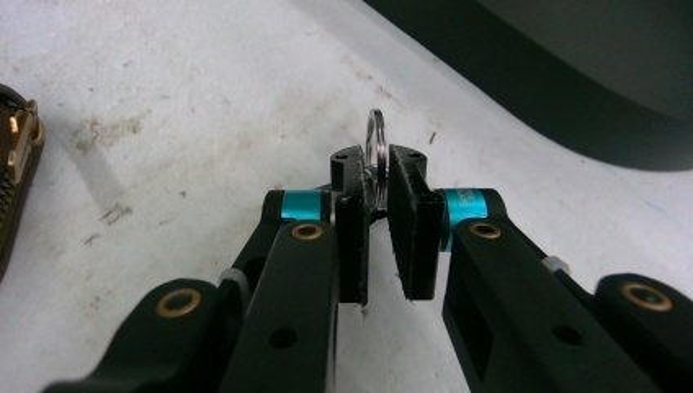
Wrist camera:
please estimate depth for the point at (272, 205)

8.7 centimeters

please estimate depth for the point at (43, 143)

11.6 centimeters

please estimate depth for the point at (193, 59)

13.4 centimeters

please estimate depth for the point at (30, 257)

10.4 centimeters

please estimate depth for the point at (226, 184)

11.7 centimeters

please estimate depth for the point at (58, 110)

12.3 centimeters

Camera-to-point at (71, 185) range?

11.3 centimeters

